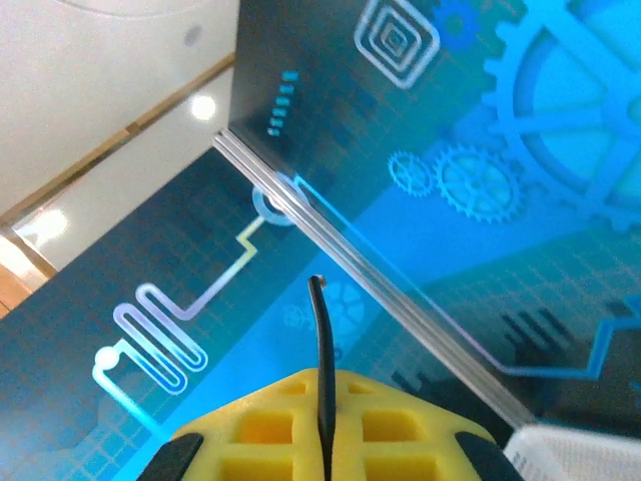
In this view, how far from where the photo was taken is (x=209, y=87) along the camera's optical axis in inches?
110.08

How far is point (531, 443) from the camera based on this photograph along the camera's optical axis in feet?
2.27

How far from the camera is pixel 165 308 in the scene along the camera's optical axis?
2.502ft

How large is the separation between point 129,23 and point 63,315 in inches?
66.52

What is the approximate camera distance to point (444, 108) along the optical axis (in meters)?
0.46

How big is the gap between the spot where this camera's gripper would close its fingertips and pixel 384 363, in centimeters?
79.8

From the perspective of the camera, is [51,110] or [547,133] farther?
[51,110]

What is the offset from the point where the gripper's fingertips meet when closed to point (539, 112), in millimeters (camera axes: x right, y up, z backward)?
(214, 165, -293)

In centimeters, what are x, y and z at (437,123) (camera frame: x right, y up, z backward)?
(14.1, 14.8, -48.0)

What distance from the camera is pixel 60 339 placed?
0.70 metres

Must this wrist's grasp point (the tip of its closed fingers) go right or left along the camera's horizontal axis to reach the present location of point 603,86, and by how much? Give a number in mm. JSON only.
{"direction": "right", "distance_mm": 240}

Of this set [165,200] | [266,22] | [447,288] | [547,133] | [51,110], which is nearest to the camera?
[547,133]

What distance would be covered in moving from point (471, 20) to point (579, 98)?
0.402ft

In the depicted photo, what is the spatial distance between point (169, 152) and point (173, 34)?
742mm

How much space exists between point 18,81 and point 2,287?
855mm

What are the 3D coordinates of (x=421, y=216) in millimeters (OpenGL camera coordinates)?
(160, 45, -633)

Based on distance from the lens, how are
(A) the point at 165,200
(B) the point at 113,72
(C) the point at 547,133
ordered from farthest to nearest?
1. (B) the point at 113,72
2. (A) the point at 165,200
3. (C) the point at 547,133

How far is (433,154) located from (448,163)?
0.91 inches

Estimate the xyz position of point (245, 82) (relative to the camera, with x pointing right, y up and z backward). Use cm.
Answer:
(-13.3, 28.4, -68.5)

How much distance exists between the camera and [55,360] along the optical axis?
2.272 ft

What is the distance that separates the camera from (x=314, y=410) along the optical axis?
0.07 m

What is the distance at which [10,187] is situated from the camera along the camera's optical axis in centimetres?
206.5

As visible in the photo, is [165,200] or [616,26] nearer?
[616,26]

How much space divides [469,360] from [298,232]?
471 mm

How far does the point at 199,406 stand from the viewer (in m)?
0.73

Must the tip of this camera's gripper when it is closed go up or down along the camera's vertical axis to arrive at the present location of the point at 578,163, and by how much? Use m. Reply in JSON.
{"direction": "up", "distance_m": 0.117}
